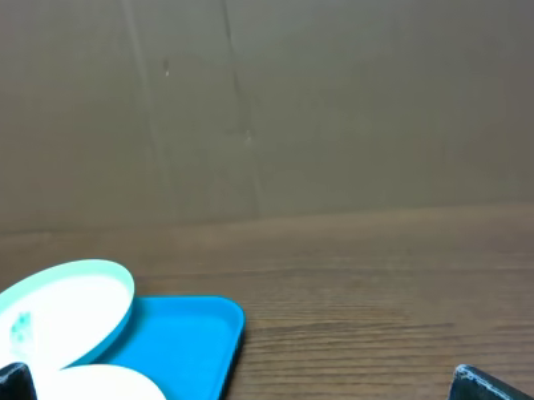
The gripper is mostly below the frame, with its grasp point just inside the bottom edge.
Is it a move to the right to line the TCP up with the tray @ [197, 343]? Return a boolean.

False

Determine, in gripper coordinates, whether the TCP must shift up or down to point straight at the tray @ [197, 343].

Down

